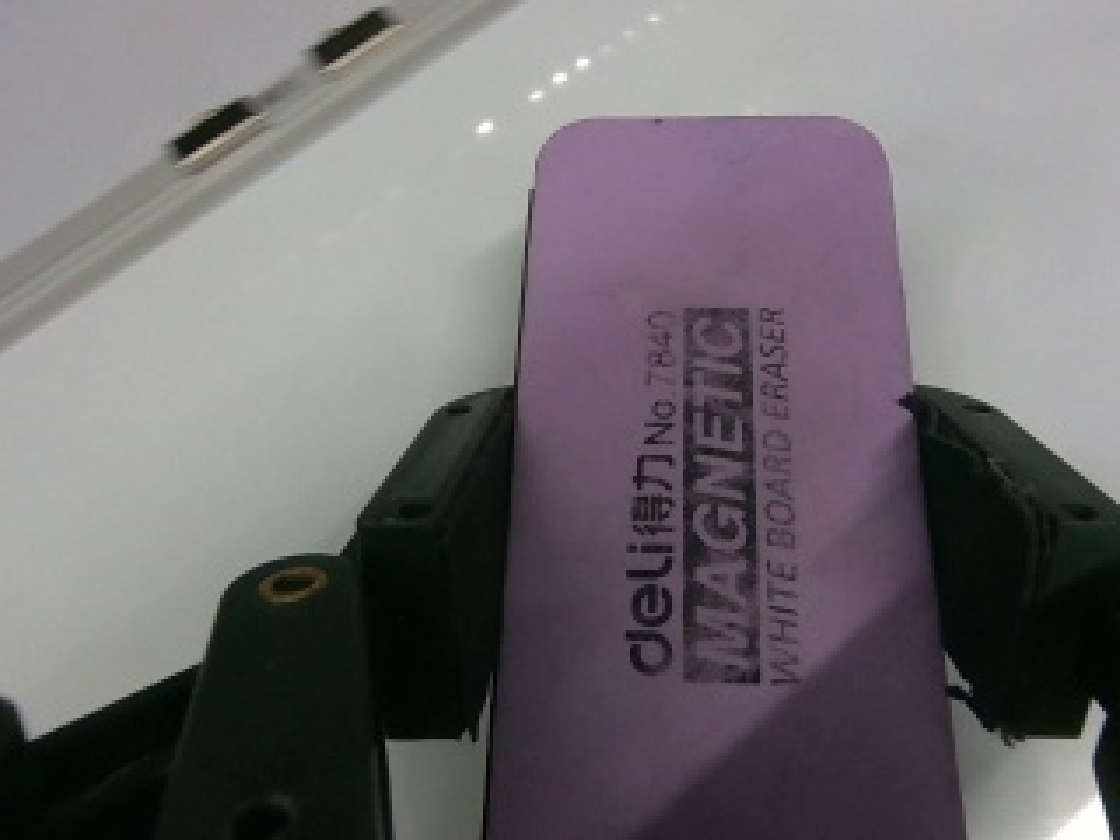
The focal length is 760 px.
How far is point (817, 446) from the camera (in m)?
0.085
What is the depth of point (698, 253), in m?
0.094
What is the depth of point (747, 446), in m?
0.085
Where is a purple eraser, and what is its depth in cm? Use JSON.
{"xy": [722, 701], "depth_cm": 7.6}
